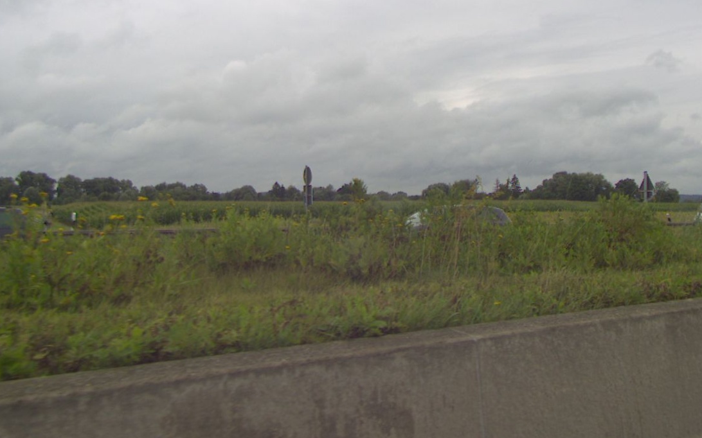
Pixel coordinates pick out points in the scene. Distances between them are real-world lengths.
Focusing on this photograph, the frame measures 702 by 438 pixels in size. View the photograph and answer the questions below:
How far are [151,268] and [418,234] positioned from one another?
244 cm

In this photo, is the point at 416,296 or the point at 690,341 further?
the point at 690,341

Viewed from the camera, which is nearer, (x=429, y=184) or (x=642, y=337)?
(x=642, y=337)

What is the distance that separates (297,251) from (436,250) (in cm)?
114

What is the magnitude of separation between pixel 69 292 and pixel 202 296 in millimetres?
753

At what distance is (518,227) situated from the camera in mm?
5827

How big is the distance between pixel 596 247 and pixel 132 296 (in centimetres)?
429

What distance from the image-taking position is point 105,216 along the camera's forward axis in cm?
414

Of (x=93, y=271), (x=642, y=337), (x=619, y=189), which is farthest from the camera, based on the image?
(x=619, y=189)

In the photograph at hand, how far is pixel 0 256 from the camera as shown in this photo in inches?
145

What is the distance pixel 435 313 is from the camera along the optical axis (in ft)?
8.96

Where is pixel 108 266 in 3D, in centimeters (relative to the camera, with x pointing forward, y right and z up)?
(351, -136, -25)

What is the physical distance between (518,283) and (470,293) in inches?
22.0

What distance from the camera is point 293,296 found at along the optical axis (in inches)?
145

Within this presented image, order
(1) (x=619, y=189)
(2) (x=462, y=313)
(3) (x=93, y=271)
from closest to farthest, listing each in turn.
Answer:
(2) (x=462, y=313) → (3) (x=93, y=271) → (1) (x=619, y=189)

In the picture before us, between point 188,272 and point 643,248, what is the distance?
434 cm

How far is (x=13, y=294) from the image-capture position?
335 centimetres

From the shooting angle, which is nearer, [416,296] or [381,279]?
[416,296]

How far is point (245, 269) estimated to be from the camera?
4268mm

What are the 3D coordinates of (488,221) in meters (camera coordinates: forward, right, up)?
(6.04, 1.30, -0.01)

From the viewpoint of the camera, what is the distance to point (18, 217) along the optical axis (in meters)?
4.11

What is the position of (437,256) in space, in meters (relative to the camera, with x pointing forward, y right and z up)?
(5.06, 0.68, -0.28)

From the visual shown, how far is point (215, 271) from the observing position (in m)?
4.36
